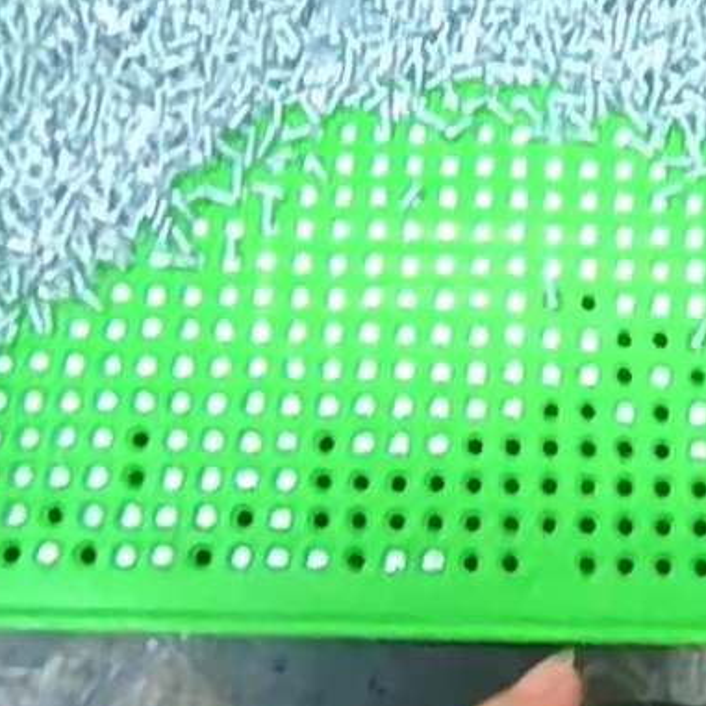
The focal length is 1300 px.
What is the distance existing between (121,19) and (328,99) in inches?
1.78

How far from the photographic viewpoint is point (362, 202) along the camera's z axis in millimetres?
261

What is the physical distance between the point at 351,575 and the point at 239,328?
0.052m

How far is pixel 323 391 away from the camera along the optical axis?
0.254m

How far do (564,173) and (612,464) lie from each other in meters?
0.059

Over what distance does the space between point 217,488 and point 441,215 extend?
0.067 metres

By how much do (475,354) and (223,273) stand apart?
0.052 meters

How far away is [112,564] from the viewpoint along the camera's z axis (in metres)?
0.251

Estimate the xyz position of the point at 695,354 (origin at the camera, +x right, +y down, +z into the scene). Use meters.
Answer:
(0.066, 0.001, 0.246)

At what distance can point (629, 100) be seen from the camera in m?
0.256

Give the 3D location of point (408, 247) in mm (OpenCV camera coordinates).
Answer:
(11, -21, 258)

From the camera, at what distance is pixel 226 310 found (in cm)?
26.0

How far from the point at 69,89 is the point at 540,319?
105 millimetres

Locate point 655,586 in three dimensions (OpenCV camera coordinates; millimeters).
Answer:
(55, 43, 239)

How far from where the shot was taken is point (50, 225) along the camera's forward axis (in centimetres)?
26.2

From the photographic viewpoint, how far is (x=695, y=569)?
23.9cm

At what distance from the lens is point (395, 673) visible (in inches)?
10.01

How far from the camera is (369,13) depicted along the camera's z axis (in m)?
0.264
